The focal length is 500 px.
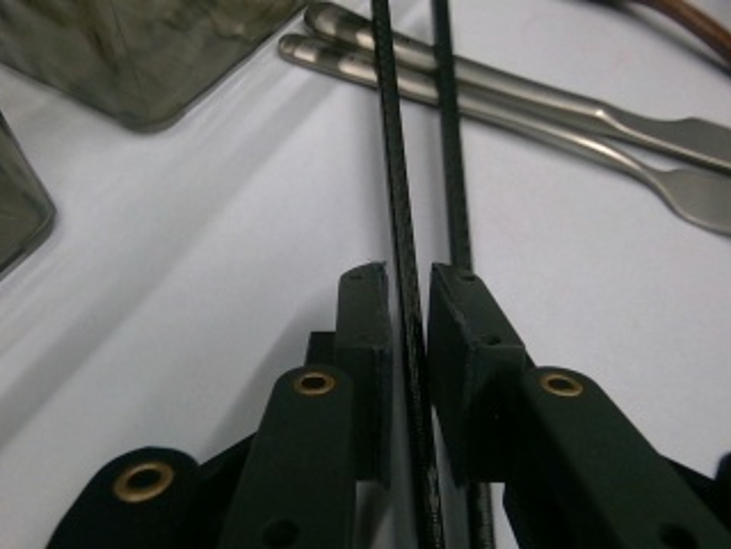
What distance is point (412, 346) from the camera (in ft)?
0.324

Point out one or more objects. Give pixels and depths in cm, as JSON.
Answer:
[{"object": "chopsticks", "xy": [389, 138], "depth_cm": 14.4}, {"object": "steel fork", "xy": [704, 193], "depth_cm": 15.3}]

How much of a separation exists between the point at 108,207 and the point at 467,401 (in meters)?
0.106

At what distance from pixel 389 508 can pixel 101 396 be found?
0.065 m

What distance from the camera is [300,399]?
0.065m

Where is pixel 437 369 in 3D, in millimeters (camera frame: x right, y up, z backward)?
(13, -17, -88)

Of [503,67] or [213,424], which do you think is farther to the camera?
[503,67]

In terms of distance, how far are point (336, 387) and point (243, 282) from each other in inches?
2.46

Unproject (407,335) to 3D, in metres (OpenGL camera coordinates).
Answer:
(0.009, -0.012, -0.100)

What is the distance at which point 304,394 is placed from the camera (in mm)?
66

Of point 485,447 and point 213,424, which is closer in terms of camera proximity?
point 485,447

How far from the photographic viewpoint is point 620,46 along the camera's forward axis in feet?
0.644

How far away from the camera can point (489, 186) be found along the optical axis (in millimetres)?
148

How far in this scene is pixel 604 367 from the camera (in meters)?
0.121

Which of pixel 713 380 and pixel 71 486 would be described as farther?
pixel 713 380

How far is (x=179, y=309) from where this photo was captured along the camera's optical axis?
11.7 centimetres

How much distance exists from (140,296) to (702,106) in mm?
200

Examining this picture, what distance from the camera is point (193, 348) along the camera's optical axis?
11.2 centimetres
